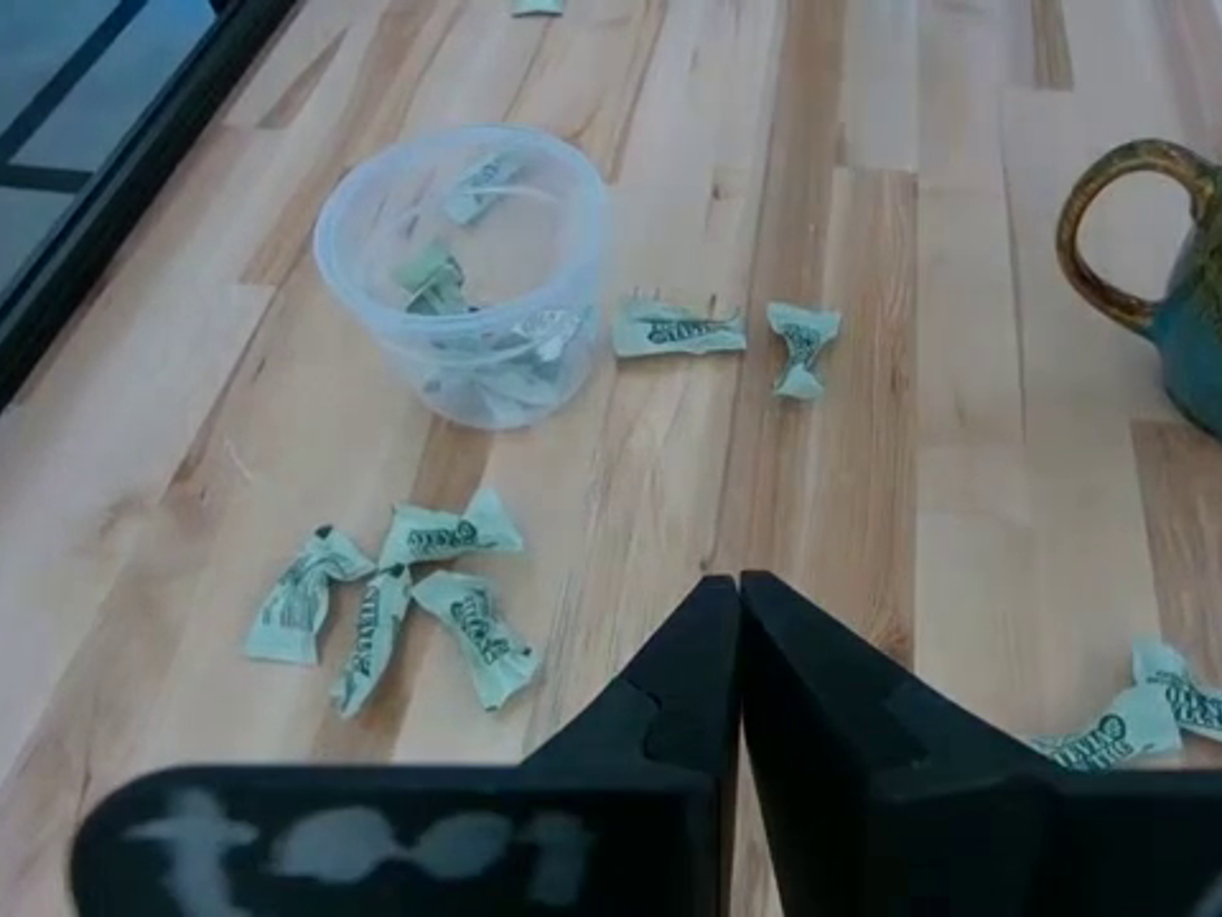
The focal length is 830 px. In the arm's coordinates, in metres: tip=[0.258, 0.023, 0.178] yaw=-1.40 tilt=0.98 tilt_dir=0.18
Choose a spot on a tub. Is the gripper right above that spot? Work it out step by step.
Tub: pixel (469, 268)
Going straight down, the gripper lands at: (715, 872)
Error right in the image ≈ -0.102 m
Error up in the image ≈ 0.238 m
Image right, in the arm's axes = (cos(yaw), sin(yaw)) = (cos(-1.40), sin(-1.40)) = (0.170, -0.985)
Image up, in the arm's axes = (-sin(yaw), cos(yaw)) = (0.985, 0.170)
Move = error right × image right + error up × image up = -0.102 × (0.170, -0.985) + 0.238 × (0.985, 0.170) = (0.217, 0.141) m
Target = tip + move = (0.258, 0.023) + (0.217, 0.141) = (0.475, 0.164) m
Length of the move = √(0.217² + 0.141²) = 0.259 m
Lined up (within 0.02 m)? 0.259 ≥ 0.02, so no
